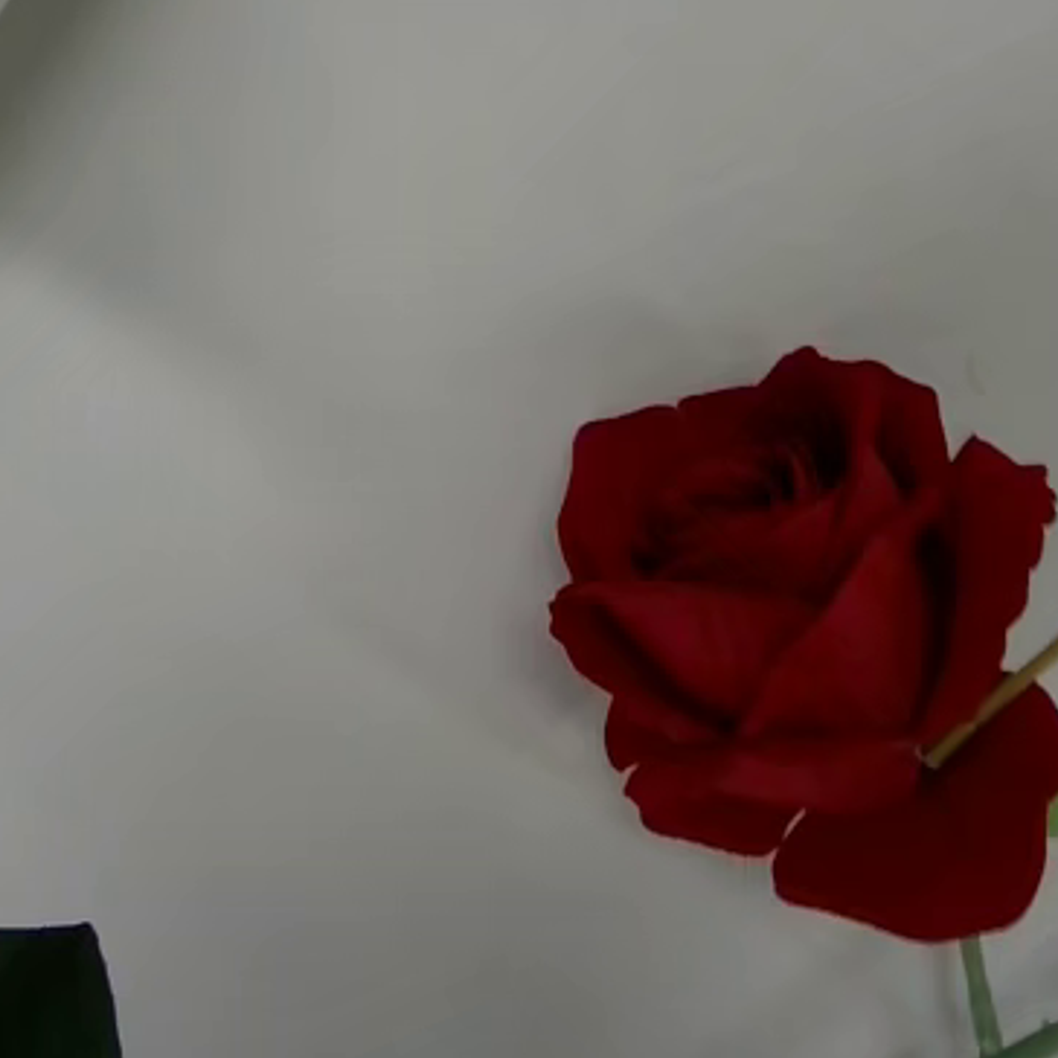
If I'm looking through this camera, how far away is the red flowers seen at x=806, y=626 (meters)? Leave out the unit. 0.155
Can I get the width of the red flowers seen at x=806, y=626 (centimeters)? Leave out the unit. 6.6
